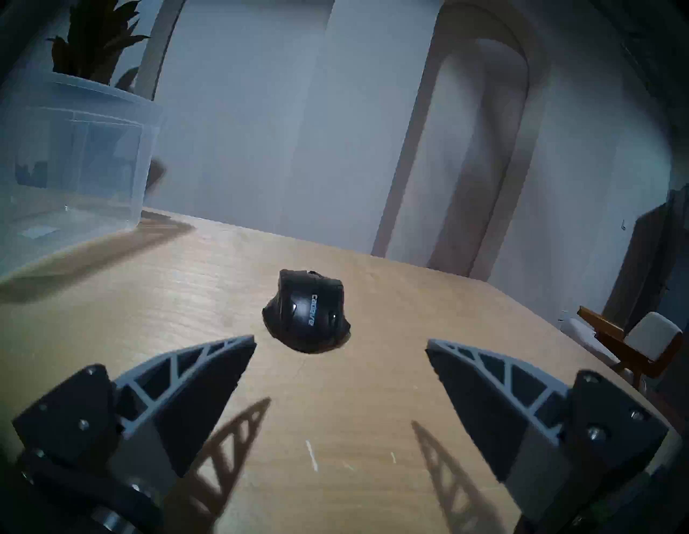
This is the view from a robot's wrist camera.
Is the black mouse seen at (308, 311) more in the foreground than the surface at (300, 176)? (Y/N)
Y
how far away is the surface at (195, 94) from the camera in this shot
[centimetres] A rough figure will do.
119 cm
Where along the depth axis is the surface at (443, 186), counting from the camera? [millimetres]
1568 mm
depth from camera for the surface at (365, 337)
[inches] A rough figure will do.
9 in
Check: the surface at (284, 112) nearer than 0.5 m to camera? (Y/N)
N
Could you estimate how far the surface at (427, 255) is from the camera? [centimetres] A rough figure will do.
169 cm
